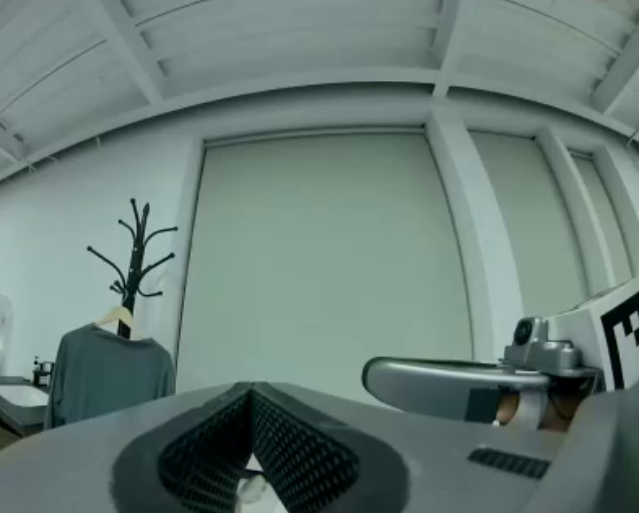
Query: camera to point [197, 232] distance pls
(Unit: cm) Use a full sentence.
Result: From the lens, point [197, 232] is about 141.3cm away.
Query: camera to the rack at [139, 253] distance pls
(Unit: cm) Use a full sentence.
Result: From the lens, the rack at [139, 253] is about 84.4cm away.
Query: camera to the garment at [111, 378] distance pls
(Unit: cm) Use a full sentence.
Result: From the lens, the garment at [111, 378] is about 58.6cm away.
